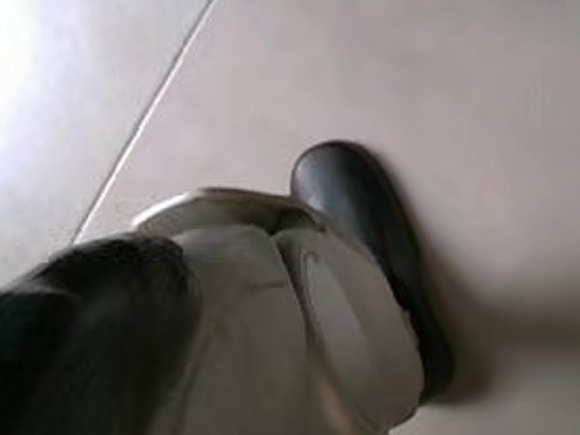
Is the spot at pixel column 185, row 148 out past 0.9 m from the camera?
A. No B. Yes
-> A
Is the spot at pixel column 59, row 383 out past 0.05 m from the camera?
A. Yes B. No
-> A
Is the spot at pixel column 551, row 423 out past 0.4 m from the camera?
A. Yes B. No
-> A
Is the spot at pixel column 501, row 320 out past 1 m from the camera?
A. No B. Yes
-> A
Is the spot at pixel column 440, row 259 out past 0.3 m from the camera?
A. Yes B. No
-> A
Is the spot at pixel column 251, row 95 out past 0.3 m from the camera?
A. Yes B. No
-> A
